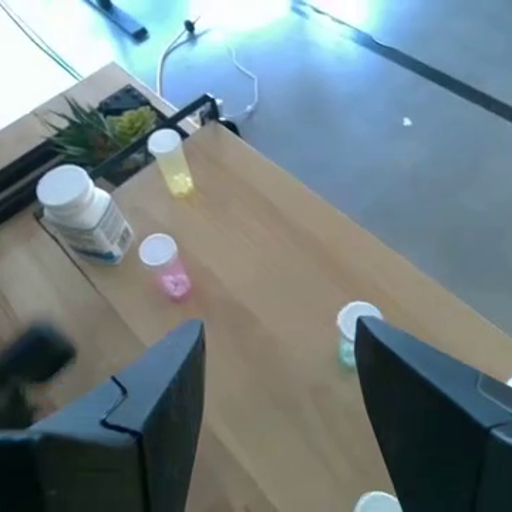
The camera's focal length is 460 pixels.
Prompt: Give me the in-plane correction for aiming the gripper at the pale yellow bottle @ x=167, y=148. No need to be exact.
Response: 7 cm to the left, then 1 cm up

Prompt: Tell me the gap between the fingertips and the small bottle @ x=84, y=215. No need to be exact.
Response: 27 cm

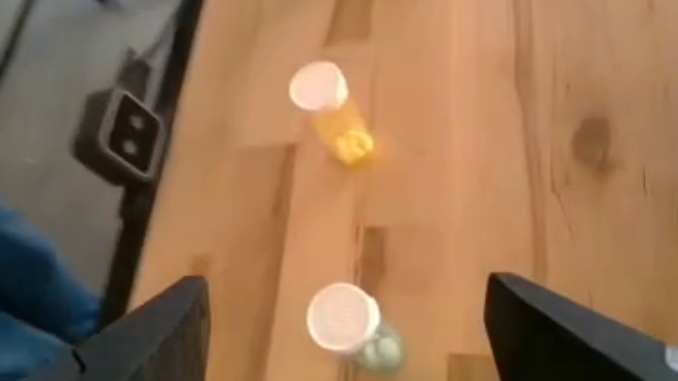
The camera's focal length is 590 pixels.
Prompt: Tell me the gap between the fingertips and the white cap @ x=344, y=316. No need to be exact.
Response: 12 cm

